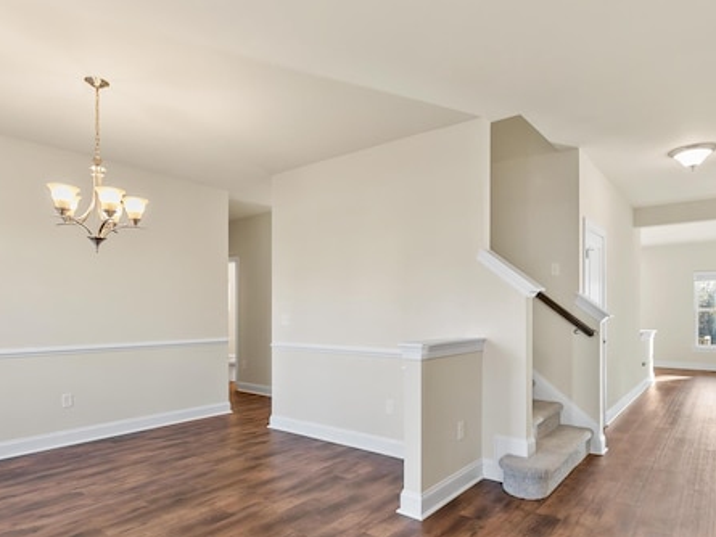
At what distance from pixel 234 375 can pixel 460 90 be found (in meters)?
6.39

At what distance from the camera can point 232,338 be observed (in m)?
8.26

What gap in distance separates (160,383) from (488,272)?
3.72 metres

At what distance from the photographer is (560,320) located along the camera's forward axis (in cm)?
428

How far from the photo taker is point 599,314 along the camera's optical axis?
4.20m

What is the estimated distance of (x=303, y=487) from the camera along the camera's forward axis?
3.22 metres

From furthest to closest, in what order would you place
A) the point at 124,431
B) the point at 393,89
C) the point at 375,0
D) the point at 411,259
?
the point at 124,431
the point at 411,259
the point at 393,89
the point at 375,0

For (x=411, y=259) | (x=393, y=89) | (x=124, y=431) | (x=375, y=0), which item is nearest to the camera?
(x=375, y=0)

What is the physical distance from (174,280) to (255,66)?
3.08 metres

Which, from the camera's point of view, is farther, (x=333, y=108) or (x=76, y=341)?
(x=76, y=341)

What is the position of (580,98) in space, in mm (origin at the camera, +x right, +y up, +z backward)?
(1501, 1132, -3153)

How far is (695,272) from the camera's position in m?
9.47

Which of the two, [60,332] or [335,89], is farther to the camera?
[60,332]

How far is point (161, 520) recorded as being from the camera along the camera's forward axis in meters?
2.74

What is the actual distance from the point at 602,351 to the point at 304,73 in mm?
3509

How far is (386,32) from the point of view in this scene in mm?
2427

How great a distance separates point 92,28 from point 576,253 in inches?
155

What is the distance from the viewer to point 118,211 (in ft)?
11.0

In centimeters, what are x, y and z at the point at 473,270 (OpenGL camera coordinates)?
(91, -3, -357)

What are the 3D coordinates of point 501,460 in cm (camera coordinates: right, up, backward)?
(103, -139, -319)

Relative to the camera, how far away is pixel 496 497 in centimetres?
302

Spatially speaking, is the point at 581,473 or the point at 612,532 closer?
the point at 612,532

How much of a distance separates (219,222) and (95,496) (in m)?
3.37
